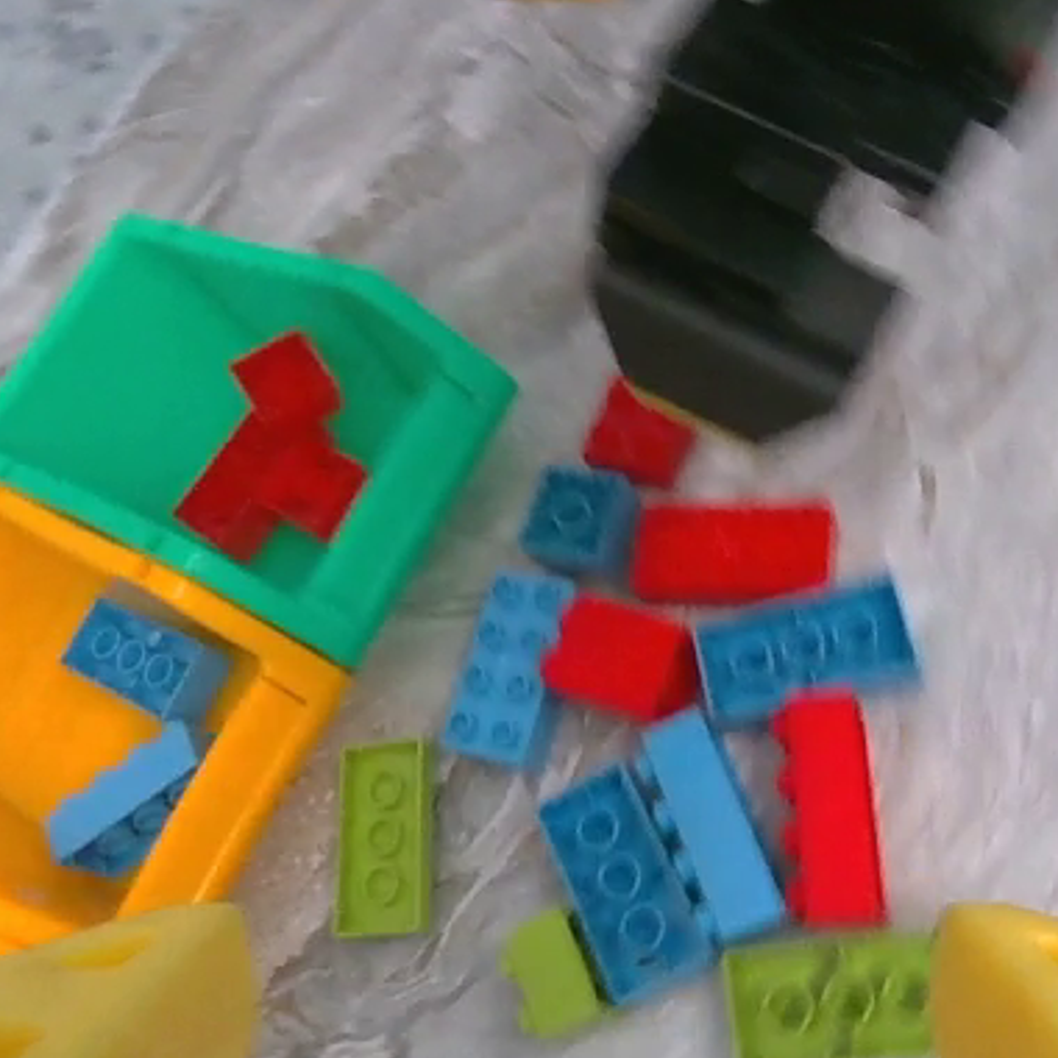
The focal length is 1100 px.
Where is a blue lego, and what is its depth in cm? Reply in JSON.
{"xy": [647, 931], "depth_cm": 31.4}
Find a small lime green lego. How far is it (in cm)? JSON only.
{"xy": [819, 1000], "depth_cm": 29.1}
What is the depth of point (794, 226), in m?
0.21
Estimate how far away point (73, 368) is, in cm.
43.5
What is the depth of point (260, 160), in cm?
55.2
